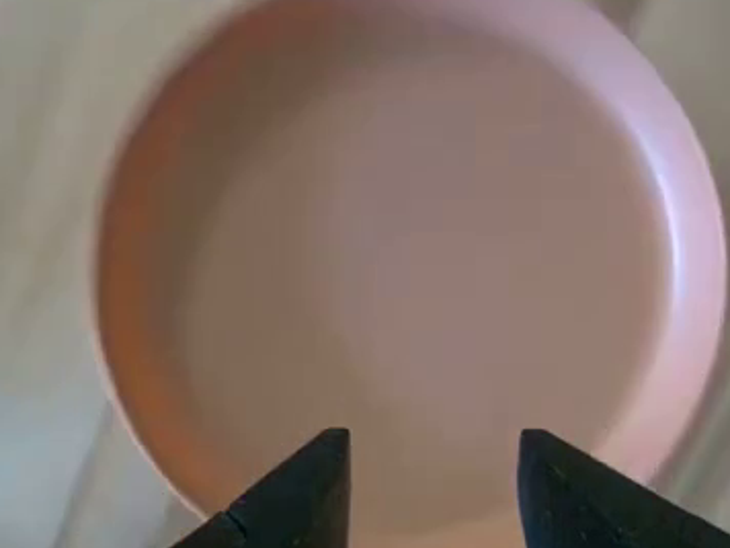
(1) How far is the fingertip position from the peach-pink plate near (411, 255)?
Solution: About 11.5 cm straight-line.
